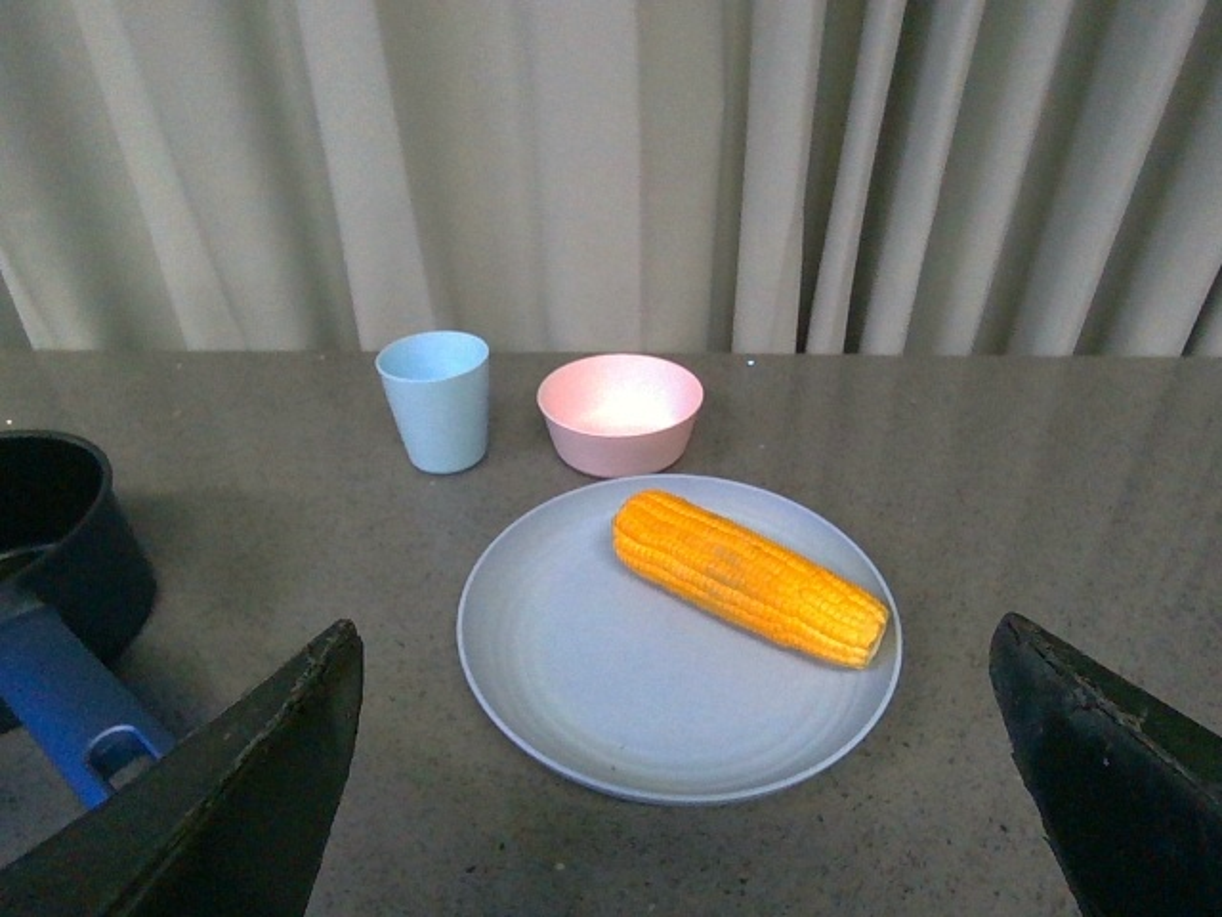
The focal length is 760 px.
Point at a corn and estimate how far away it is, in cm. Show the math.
Position in the image: (707, 558)
Opposite edges: (616, 514), (878, 645)
Span in pixels = √((878 − 616)² + (645 − 514)²) = 293 px
True span ≈ 15.4 cm
Depth = focal length × true span ÷ span in pixels = 760 × 15.4 ÷ 293 = 39.9 cm
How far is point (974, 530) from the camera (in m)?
0.49
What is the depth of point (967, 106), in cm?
59.1
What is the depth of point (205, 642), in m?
0.41
